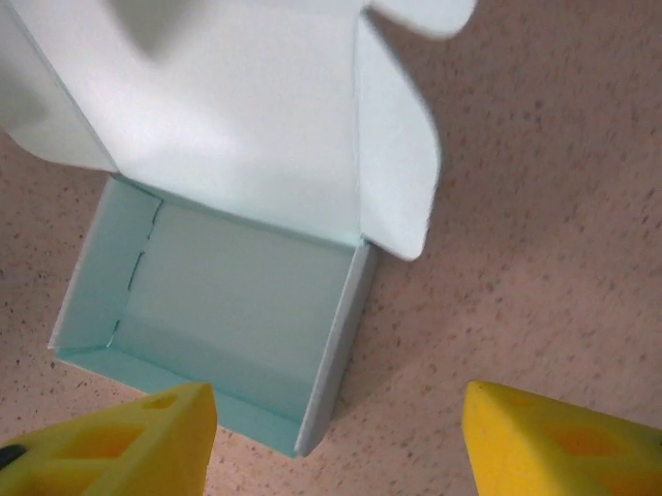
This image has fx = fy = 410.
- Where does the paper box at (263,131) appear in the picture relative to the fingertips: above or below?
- above
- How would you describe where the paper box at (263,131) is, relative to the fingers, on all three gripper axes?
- 2.9cm to the left, then 4.4cm up, then 9.4cm forward
